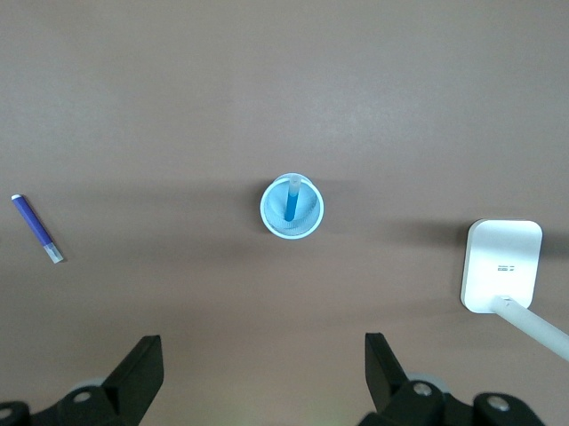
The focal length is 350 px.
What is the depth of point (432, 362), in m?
0.643
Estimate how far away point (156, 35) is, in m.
0.532
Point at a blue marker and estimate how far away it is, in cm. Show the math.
Position in the image: (19, 200)
Endpoints: (15, 194), (59, 261)
Size in the image = sqrt((59 - 15)^2 + (261 - 194)^2) = 80 px
Physical size ≈ 13.4 cm
Depth = focal length * physical size / size in the image = 350 * 13.4 / 80 = 58.6 cm
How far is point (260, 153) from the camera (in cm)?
56.8
